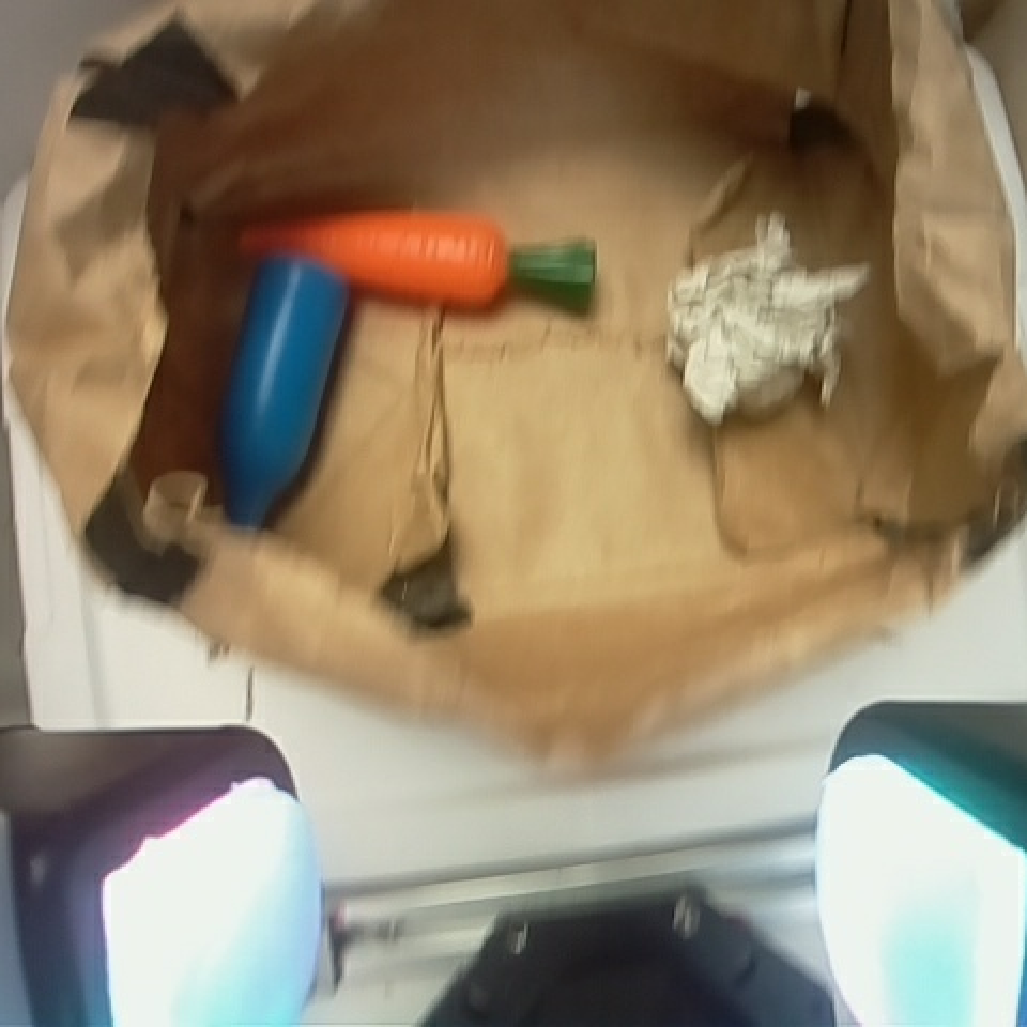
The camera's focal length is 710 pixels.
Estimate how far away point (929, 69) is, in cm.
15.4
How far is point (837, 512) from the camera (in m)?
0.259
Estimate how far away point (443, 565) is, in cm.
25.5
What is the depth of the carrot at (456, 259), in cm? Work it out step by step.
Physical span ~ 12.6 cm
Edge pixels: (245, 233), (594, 276)
Span in the image = sqrt((594 - 245)**2 + (276 - 233)**2) = 352 px
Distance = focal length * physical span / span in the image = 710 * 12.6 / 352 = 25.4 cm
